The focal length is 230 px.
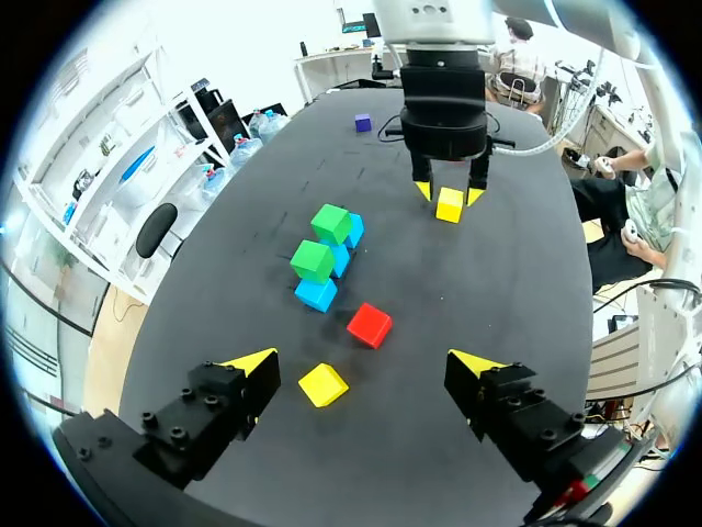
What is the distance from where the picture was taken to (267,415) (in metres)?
0.199

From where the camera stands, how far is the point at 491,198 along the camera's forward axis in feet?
0.948

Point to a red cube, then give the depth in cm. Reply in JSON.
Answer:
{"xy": [370, 325], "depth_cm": 20.4}

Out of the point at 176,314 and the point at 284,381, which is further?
the point at 176,314

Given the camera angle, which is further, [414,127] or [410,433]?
[410,433]

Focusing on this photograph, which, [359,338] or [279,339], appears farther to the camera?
[279,339]

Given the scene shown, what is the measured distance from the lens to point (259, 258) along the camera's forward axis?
301mm

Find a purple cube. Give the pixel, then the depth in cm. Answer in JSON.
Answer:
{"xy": [362, 123], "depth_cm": 40.7}

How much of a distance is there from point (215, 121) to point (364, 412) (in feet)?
6.380

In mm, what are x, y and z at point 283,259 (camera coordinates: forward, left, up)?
(293, 103, 12)

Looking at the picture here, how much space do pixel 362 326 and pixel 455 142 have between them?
0.556ft

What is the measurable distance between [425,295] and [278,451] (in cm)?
23.6

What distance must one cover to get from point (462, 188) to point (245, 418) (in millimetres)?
355

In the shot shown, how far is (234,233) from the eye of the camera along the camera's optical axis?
0.338 meters

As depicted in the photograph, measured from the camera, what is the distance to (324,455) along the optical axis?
0.564 feet

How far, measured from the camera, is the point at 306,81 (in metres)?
2.139

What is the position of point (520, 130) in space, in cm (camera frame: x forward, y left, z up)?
(38.1, -38.1, 33.2)

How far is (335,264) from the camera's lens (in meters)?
0.248

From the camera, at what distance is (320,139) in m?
0.435
